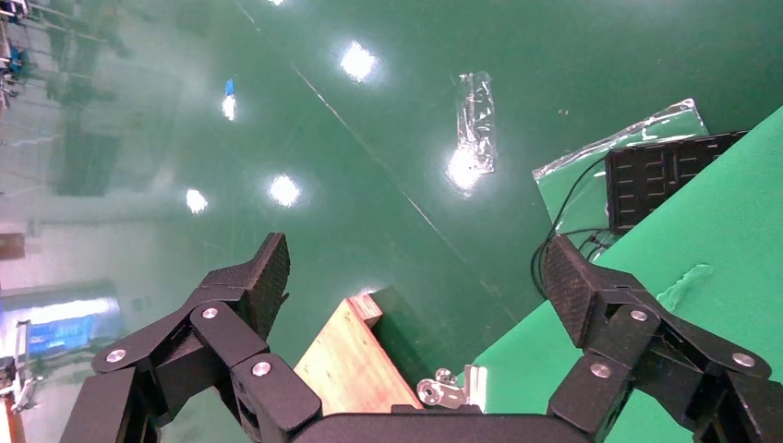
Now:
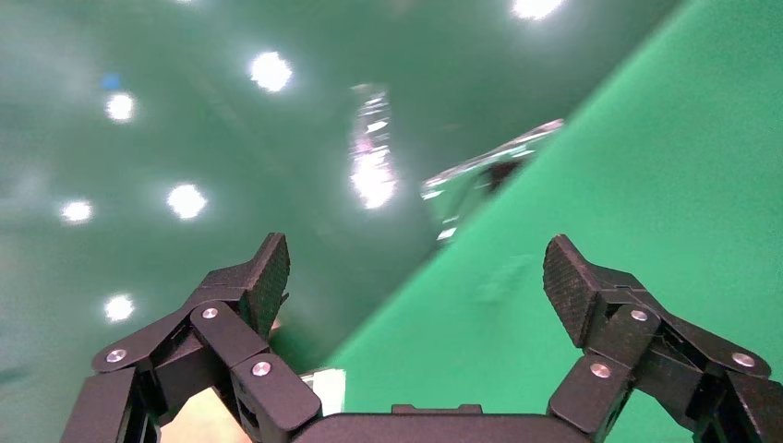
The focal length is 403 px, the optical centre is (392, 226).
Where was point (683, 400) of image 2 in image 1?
on the gripper
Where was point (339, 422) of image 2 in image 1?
on the gripper
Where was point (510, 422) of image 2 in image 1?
on the gripper
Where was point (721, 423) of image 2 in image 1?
on the gripper
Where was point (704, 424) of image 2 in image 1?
on the gripper
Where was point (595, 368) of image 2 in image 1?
on the gripper
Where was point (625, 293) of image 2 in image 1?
on the gripper
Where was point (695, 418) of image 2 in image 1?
on the gripper
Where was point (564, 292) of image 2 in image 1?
on the gripper
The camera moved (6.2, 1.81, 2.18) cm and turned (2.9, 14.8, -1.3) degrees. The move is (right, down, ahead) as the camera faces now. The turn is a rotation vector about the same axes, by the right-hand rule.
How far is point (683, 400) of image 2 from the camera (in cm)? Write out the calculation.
Same point in image 1: it moves with the camera, so can't triangulate
Estimated depth ≈ 9.8 cm
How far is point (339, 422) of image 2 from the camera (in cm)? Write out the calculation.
Same point in image 1: it moves with the camera, so can't triangulate
Estimated depth ≈ 7.1 cm
